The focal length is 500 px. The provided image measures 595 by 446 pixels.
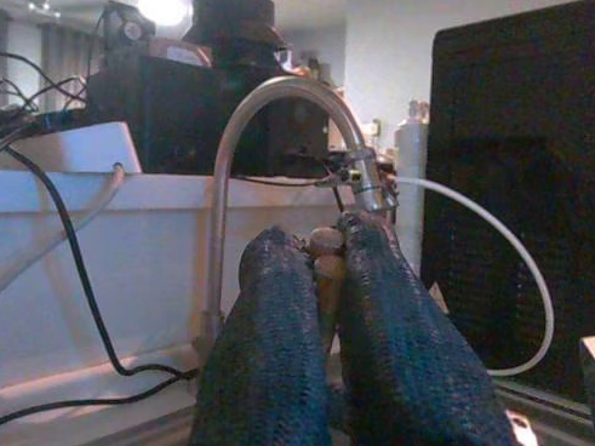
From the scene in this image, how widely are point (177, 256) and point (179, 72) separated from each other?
0.801 feet

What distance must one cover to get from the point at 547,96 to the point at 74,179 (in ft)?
1.68

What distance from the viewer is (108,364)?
50.8 cm

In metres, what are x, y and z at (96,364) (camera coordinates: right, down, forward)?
(-0.207, 0.146, 0.501)

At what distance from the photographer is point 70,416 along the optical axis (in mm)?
472

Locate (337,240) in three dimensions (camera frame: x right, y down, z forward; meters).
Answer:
(0.008, 0.004, 0.095)

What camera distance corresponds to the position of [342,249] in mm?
93

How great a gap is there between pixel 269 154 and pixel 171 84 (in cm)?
15.8

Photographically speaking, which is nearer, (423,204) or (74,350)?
(74,350)

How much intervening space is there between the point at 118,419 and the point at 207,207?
237 millimetres

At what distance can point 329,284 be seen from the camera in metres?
0.09

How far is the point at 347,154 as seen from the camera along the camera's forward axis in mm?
418

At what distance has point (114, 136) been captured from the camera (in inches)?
17.45

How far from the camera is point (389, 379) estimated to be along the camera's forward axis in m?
0.06

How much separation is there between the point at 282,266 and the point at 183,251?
0.49 m

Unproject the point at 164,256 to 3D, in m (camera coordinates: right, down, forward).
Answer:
(-0.148, 0.038, 0.540)

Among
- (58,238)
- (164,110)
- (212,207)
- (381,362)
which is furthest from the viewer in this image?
(164,110)

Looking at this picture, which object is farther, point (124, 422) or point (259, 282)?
point (124, 422)

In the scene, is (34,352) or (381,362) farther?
(34,352)

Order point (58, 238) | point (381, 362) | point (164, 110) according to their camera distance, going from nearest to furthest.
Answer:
point (381, 362), point (58, 238), point (164, 110)

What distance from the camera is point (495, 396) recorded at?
63 mm

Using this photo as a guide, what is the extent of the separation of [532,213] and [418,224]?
156 millimetres

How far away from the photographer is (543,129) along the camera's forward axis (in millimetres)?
571
